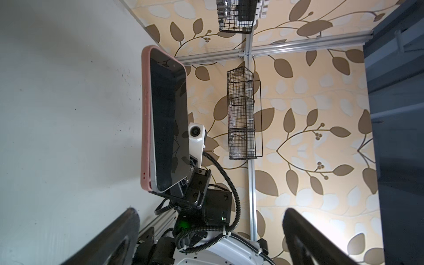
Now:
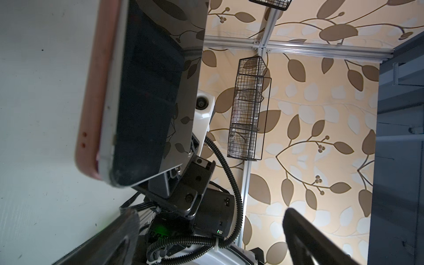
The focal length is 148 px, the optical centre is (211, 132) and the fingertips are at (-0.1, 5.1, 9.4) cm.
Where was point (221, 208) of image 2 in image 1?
[222, 201]
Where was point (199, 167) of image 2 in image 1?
[200, 175]
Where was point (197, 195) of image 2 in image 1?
[200, 193]
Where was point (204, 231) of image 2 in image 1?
[214, 221]
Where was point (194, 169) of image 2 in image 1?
[197, 177]
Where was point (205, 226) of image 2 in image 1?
[213, 216]
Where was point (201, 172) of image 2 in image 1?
[201, 178]
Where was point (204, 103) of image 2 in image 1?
[197, 131]
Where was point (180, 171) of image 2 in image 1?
[188, 180]
